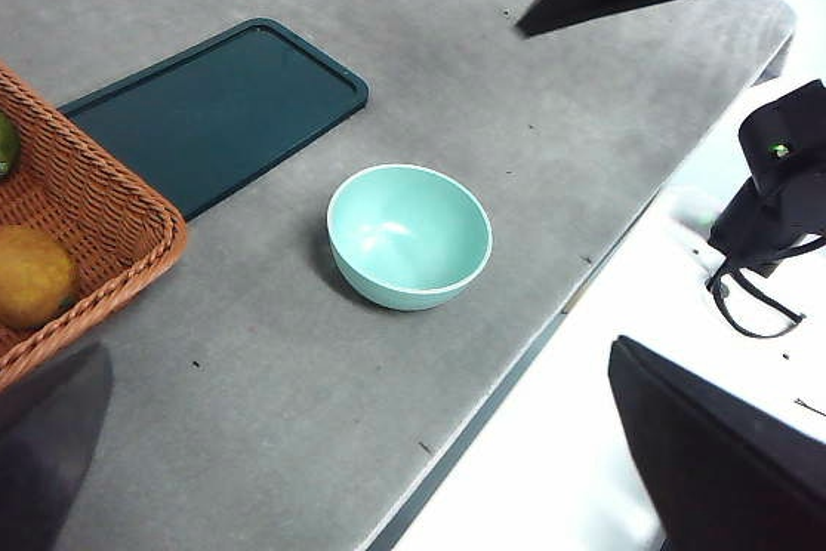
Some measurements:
Which way should the wicker basket seen at (101, 187) be pushed to move it toward the nearest side edge of the photo, left or right?
left
Mirror this picture across its vertical midline: is the wicker basket seen at (101, 187) now right or left of centre?
right
